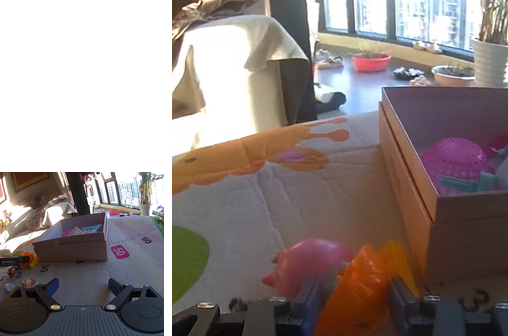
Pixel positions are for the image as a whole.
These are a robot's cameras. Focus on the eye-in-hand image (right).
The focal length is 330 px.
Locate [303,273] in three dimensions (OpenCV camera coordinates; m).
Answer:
(-0.019, 0.052, 0.156)

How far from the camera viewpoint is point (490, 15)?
1705 mm

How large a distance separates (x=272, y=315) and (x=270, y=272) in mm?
134

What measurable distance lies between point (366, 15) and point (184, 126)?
10.070 feet

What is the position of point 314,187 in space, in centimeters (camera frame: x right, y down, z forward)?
(-2.4, 1.8, 30.0)

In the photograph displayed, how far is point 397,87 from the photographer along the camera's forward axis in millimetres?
325

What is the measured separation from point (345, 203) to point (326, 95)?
67.78 inches

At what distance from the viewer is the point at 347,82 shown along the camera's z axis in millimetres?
2524

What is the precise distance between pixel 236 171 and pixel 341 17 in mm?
3783

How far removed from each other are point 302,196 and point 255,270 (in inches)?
3.53

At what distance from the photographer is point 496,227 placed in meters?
0.17

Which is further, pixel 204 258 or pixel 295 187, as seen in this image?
pixel 295 187

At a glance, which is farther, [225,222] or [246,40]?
[246,40]

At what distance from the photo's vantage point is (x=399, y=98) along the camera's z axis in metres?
0.33

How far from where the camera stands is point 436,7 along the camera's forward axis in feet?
8.62

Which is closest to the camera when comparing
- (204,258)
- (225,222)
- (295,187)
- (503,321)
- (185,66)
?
(503,321)

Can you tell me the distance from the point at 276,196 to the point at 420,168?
150mm

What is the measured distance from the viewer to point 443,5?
256.0 cm

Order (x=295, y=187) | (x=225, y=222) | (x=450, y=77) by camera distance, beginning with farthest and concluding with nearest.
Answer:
(x=450, y=77)
(x=295, y=187)
(x=225, y=222)

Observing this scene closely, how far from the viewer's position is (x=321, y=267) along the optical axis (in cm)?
15.4

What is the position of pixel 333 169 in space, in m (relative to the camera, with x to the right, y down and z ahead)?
(-0.006, 0.001, 0.323)

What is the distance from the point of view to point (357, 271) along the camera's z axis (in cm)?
13.8

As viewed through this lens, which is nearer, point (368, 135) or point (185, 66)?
point (368, 135)
